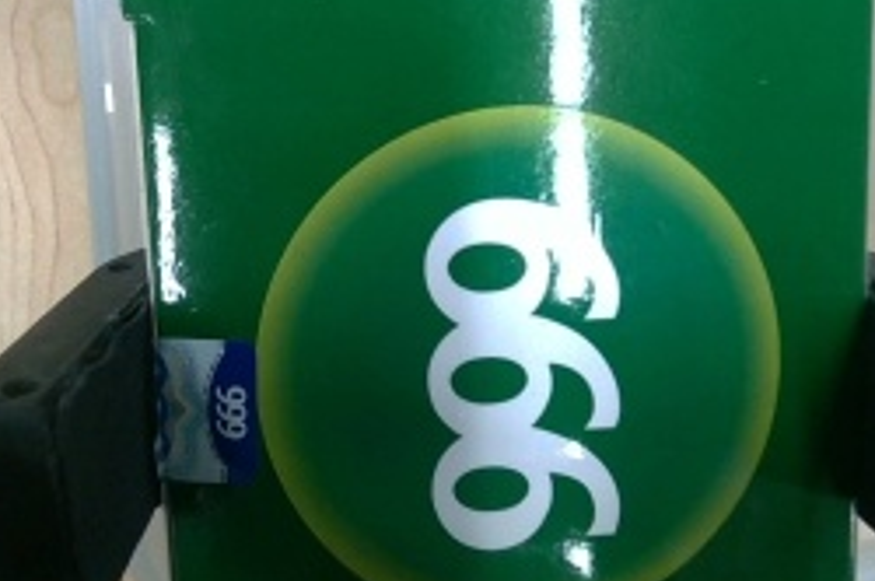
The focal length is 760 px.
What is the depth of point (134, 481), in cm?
7.4
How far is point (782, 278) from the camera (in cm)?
7.3
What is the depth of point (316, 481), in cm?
7.5
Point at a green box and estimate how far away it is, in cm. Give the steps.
Pixel: (505, 169)
Edges: (159, 301), (862, 301)
Size in the image = 862 - 159 = 703 px
Real size ≈ 6.9 cm
Depth = focal length × real size / size in the image = 760 × 6.9 / 703 = 7.5 cm
